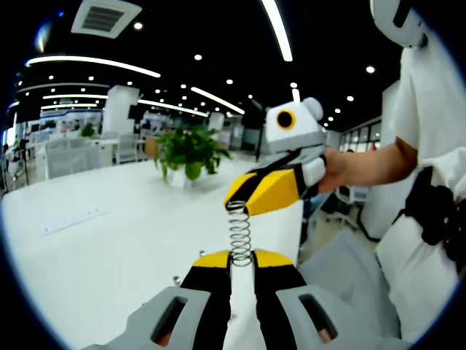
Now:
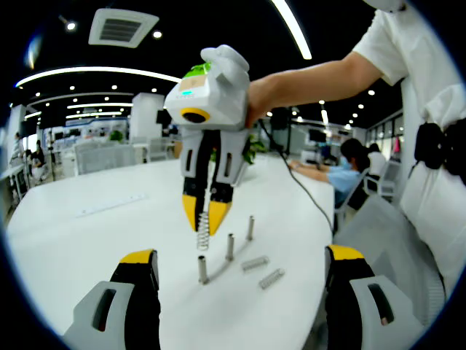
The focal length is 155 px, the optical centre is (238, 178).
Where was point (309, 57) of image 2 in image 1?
[290, 59]
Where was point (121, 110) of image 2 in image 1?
[97, 102]
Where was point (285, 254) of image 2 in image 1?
[241, 291]
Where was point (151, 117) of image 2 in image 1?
[124, 111]
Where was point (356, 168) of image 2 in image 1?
hidden
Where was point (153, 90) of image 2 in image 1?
[129, 83]
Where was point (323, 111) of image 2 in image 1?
hidden
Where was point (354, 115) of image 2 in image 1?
[330, 119]
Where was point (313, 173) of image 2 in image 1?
hidden
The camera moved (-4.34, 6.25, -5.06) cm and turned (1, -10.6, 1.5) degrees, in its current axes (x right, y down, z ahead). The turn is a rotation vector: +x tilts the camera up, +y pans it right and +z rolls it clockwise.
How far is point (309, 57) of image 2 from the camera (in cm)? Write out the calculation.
Match in image 1: (290, 59)
Lens distortion: too large to triangulate
Estimated depth ≈ 186.7 cm
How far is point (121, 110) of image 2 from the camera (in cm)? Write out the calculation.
Match in image 1: (97, 102)
Lens distortion: too large to triangulate
Estimated depth ≈ 447.8 cm
